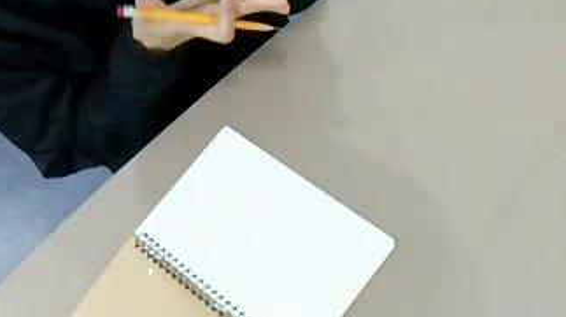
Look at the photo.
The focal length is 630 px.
The image puts the notebook page near <270, 242> at a depth of 0.58 m.
The real-world width of the notebook page near <270, 242> is close to 0.13 m.
